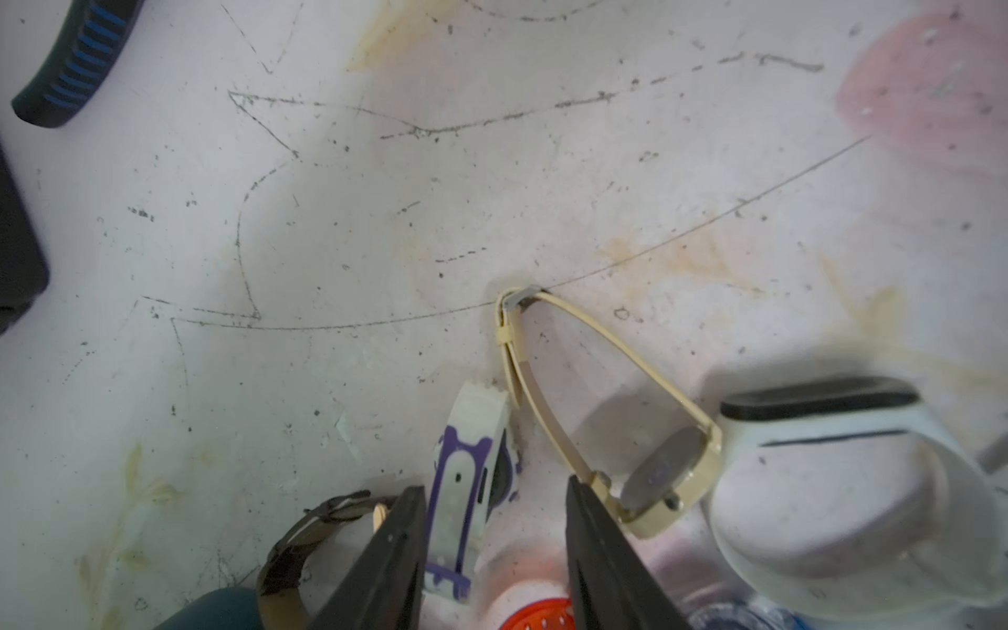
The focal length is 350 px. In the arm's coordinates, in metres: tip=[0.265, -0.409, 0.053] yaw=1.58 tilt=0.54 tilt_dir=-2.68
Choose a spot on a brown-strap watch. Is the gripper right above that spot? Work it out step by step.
Brown-strap watch: pixel (306, 534)
Spot straight below the gripper: (521, 456)
Gap right in the picture ≈ -0.085 m
Gap up in the picture ≈ -0.034 m
Picture right, in the arm's axes = (cos(yaw), sin(yaw)) = (cos(1.58), sin(1.58)) = (-0.009, 1.000)
Picture up, in the arm's axes = (-sin(yaw), cos(yaw)) = (-1.000, -0.009)
Move = gap right × picture right + gap up × picture up = -0.085 × (-0.009, 1.000) + (-0.034) × (-1.000, -0.009) = (0.035, -0.085) m
Target = tip + move = (0.265, -0.409) + (0.035, -0.085) = (0.300, -0.494) m
Length of the move = √(0.035² + (-0.085)²) = 0.092 m
Lined up (within 0.02 m)? 0.092 ≥ 0.02, so no
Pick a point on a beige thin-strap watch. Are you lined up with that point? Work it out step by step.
Beige thin-strap watch: pixel (670, 481)
Spot straight below the gripper: (521, 456)
Gap right in the picture ≈ 0.045 m
Gap up in the picture ≈ 0.007 m (measured in the arm's xy plane; from this camera angle, the point appears below the landing spot)
Picture right, in the arm's axes = (cos(yaw), sin(yaw)) = (cos(1.58), sin(1.58)) = (-0.009, 1.000)
Picture up, in the arm's axes = (-sin(yaw), cos(yaw)) = (-1.000, -0.009)
Move = gap right × picture right + gap up × picture up = 0.045 × (-0.009, 1.000) + 0.007 × (-1.000, -0.009) = (-0.007, 0.045) m
Target = tip + move = (0.265, -0.409) + (-0.007, 0.045) = (0.258, -0.364) m
Length of the move = √((-0.007)² + 0.045²) = 0.046 m
Lined up (within 0.02 m)? 0.046 ≥ 0.02, so no
